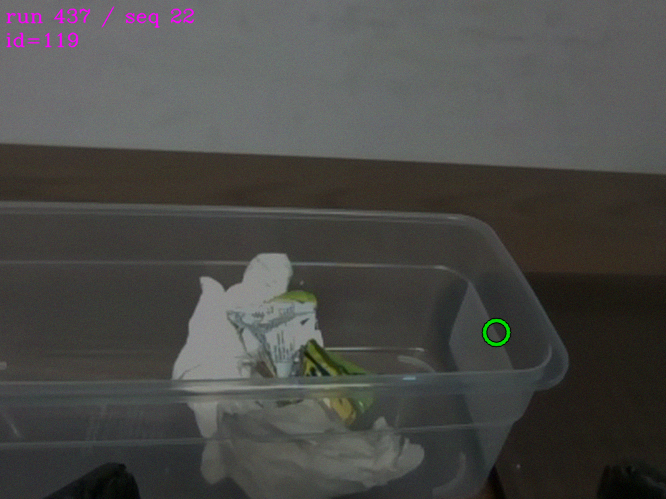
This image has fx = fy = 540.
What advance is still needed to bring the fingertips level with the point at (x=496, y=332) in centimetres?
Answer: 17.3cm
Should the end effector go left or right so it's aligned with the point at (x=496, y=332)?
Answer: Right
